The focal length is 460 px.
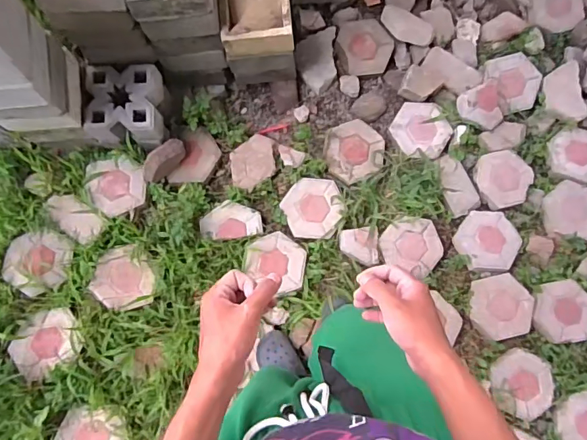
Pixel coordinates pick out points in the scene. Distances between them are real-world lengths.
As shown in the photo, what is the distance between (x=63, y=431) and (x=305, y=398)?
110.6 cm

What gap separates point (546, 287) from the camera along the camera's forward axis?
1492 mm

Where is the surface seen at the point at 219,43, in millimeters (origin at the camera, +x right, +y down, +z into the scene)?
(-204, -496, 1304)

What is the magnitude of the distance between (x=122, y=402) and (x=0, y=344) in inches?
15.16

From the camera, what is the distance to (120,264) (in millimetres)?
1436

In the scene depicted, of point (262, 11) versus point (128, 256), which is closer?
point (262, 11)

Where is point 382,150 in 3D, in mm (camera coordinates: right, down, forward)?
(297, -232, 1517)

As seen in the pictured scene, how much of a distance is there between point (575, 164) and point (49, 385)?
179.3cm

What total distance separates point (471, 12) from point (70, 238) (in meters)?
1.578

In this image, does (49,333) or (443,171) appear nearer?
(49,333)

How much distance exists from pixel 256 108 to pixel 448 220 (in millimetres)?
764

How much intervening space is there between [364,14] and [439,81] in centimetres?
37.3

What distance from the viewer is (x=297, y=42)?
5.143 feet

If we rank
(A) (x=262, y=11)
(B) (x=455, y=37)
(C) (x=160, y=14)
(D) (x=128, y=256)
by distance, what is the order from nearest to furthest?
(C) (x=160, y=14) → (A) (x=262, y=11) → (D) (x=128, y=256) → (B) (x=455, y=37)

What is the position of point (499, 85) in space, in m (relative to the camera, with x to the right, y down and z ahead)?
(0.724, -0.473, 1.582)

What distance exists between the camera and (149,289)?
141.1 cm

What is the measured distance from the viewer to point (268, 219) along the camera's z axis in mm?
1526

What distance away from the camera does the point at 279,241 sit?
1.481 meters

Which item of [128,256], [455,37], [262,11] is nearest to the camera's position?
[262,11]

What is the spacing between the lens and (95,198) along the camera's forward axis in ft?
4.832

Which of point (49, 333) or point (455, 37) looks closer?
point (49, 333)

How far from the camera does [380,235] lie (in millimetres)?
1491

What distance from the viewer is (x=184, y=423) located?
1.391 feet
